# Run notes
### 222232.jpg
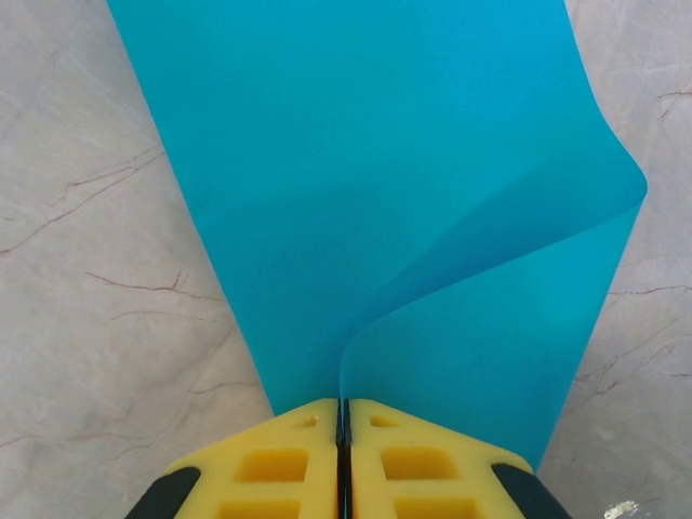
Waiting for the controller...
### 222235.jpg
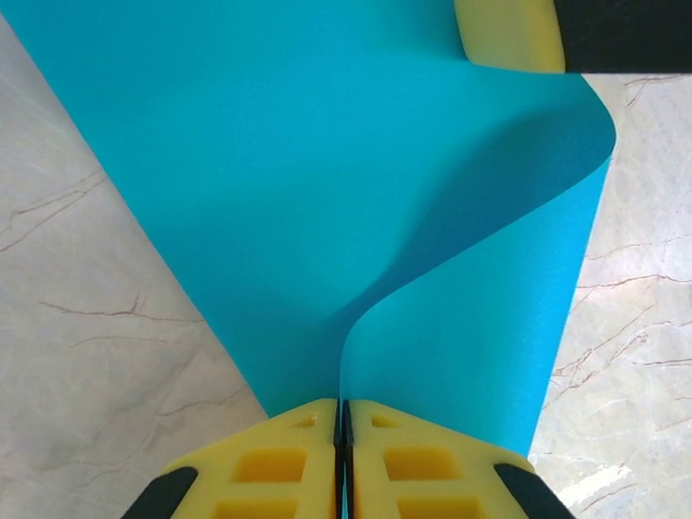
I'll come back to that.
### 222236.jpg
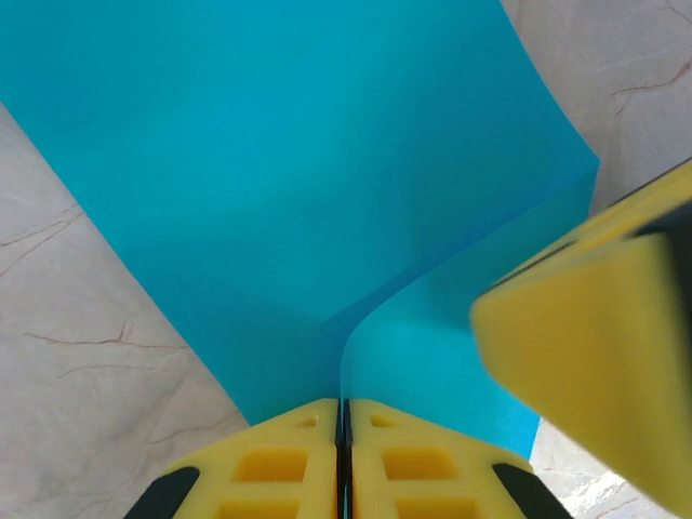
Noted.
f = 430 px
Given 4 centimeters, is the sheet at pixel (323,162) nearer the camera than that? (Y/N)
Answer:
N.
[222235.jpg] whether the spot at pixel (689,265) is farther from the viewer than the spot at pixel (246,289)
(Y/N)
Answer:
Y.
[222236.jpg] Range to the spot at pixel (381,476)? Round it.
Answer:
About 6 centimeters.
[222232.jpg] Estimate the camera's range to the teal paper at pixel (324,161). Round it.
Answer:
About 9 centimeters.
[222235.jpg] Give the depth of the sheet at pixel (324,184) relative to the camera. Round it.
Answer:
About 9 centimeters.
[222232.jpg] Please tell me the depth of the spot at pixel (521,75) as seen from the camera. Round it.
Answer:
About 10 centimeters.
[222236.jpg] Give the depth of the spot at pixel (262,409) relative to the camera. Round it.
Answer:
About 9 centimeters.
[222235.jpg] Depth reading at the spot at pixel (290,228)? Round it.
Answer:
About 9 centimeters.
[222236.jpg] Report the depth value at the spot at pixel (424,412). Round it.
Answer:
About 10 centimeters.
